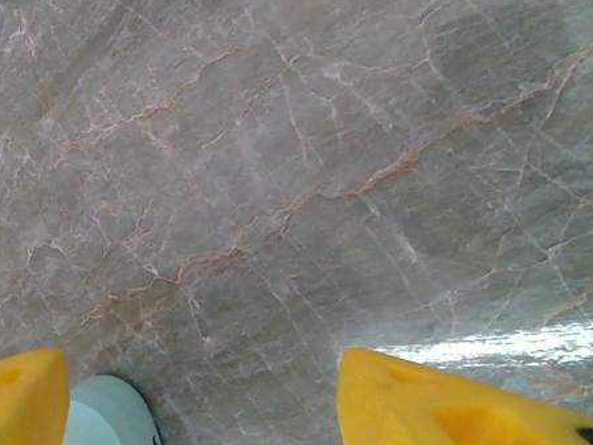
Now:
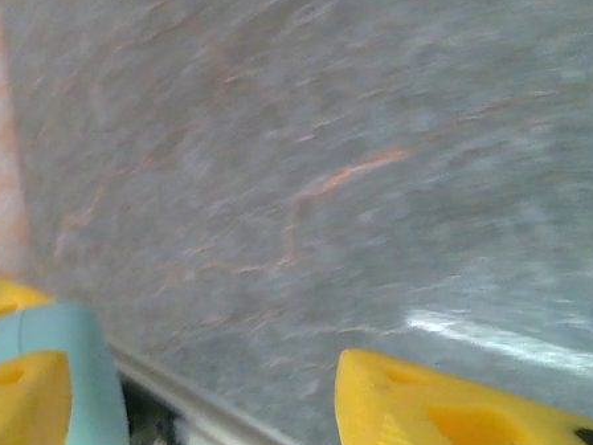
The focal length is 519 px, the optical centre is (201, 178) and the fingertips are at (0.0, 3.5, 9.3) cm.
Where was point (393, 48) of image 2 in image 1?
[10, 252]
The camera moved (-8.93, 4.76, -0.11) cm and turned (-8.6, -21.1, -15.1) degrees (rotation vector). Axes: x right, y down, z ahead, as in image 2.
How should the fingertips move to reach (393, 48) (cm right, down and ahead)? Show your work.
Match in image 1: (10, 252)
Lens distortion: small
Corrected for the turn = (10, 252) rotated by (8.6, 21.1, 15.1) degrees = (206, 147)
Shift in x = 206 - 393 = -187 px
Pixels from centre = 206 - 201 = 5 px
Depth = (focal length * move right - pixels from centre * move ahead) / shift = (519 * (-8.93) - 5 * (-0.11)) / (-187) = (-4634.67 - (-0.55)) / (-187) = -4634.12 / (-187) = 24.8 cm
Right of the camera ~ 9.3 cm
Down from the camera ~ -6.3 cm
Offset = (right, down, depth) - fingertips = (9.3, -6.3, 24.8) - (0.0, 3.5, 9.3) = (9.3, -9.8, 15.5) cm
Between the fingers? no
